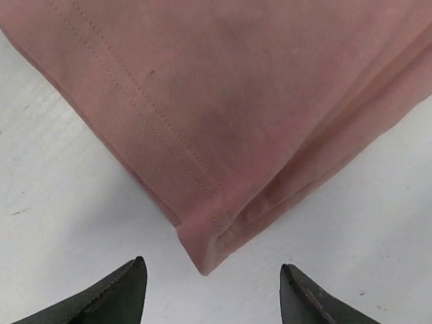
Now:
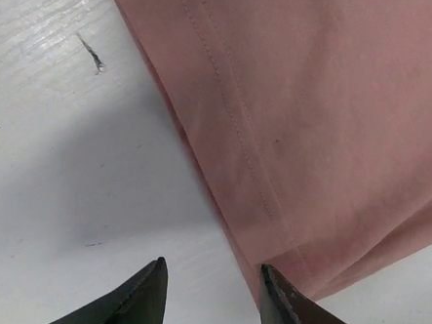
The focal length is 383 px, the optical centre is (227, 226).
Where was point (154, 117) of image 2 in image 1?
[30, 75]
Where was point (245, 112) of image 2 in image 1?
[110, 49]
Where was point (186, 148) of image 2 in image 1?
[69, 99]
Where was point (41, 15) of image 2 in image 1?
out of view
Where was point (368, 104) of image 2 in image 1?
[235, 10]
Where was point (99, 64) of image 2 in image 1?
out of view
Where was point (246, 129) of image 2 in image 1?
[117, 66]
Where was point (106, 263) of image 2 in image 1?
[36, 229]
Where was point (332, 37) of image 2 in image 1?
out of view
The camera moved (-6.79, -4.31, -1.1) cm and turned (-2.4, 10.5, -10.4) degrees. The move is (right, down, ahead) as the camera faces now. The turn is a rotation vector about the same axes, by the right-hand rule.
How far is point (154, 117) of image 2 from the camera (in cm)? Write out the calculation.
In image 1: (30, 75)
Lens distortion: small
Corrected for the turn = (30, 75) rotated by (2.4, -10.5, 10.4) degrees = (-36, -8)
Shift in x = -36 - 154 = -190 px
Pixels from centre = -36 - 227 = -263 px
Depth = (focal length × move right - pixels from centre × move ahead) / shift = (383 × (-6.79) - (-263) × (-1.1)) / (-190) = (-2600.57 - 289.3) / (-190) = -2889.87 / (-190) = 15.2 cm
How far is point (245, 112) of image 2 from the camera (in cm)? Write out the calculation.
In image 1: (110, 49)
Lens distortion: small
Corrected for the turn = (110, 49) rotated by (2.4, -10.5, 10.4) degrees = (64, -11)
Shift in x = 64 - 245 = -181 px
Pixels from centre = 64 - 227 = -163 px
Depth = (focal length × move right - pixels from centre × move ahead) / shift = (383 × (-6.79) - (-163) × (-1.1)) / (-181) = (-2600.57 - 179.3) / (-181) = -2779.87 / (-181) = 15.4 cm
